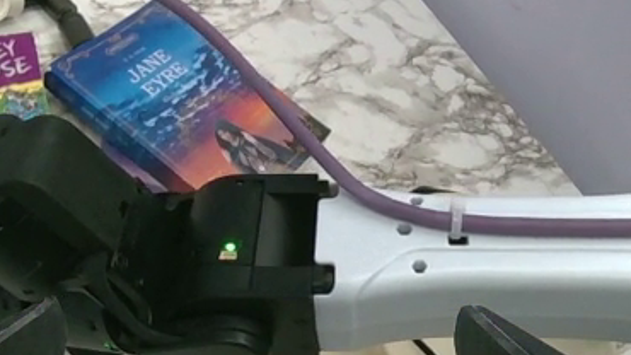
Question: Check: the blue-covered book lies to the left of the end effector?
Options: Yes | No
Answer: Yes

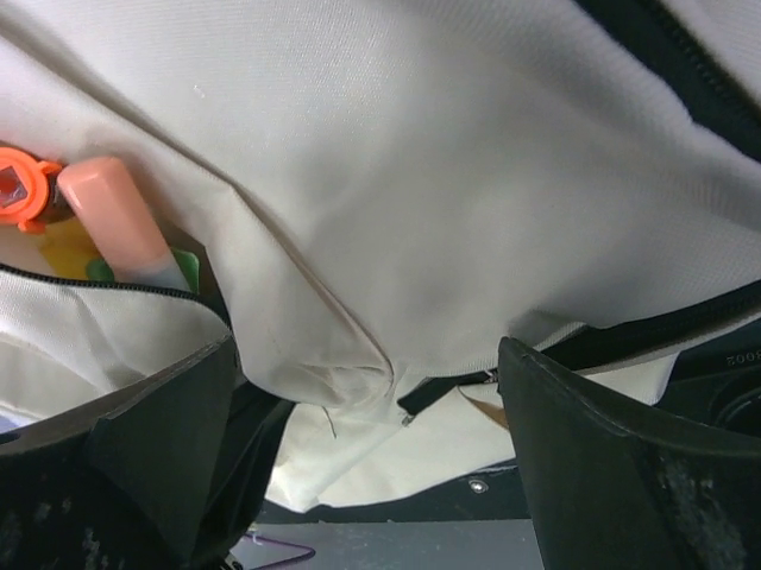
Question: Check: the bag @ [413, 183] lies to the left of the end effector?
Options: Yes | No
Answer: No

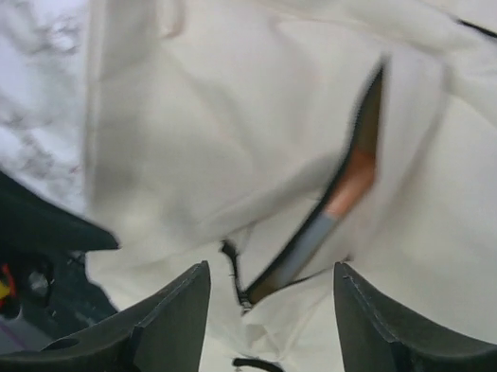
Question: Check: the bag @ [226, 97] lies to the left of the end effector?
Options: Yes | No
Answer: Yes

